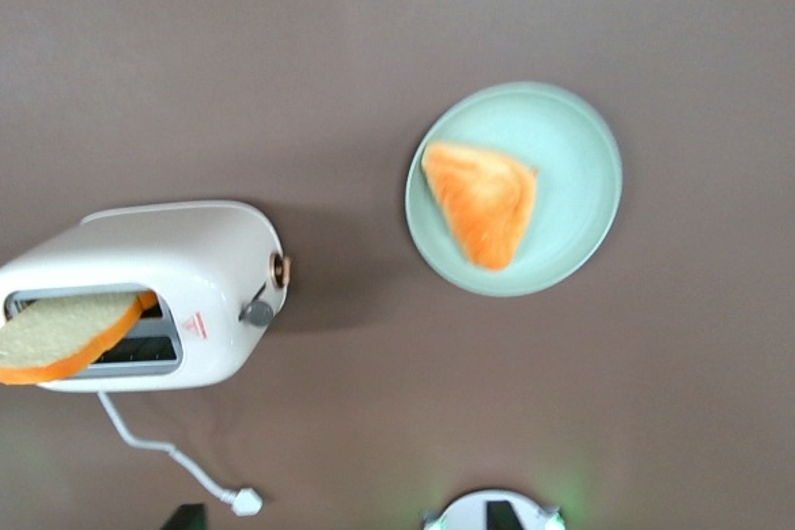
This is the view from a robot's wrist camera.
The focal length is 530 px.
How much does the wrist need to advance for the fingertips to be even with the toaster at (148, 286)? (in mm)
266
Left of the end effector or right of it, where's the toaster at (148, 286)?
left
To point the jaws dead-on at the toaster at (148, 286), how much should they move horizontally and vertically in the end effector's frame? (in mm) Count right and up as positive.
-178, 48
